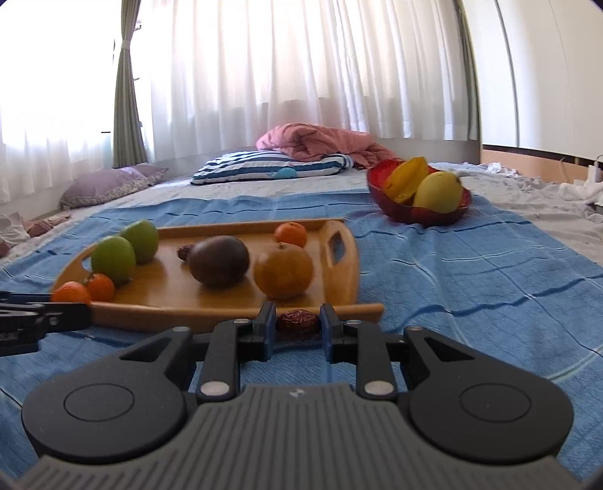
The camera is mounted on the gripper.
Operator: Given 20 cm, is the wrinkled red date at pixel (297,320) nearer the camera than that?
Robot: yes
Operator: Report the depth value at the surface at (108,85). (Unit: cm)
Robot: approx. 137.3 cm
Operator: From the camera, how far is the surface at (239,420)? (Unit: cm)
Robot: approx. 4.6 cm
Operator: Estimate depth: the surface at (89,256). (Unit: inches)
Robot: approx. 12.5 in
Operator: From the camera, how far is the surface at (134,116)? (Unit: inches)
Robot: approx. 57.8 in
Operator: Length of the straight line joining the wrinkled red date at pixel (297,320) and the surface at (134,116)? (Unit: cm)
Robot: approx. 190.8 cm
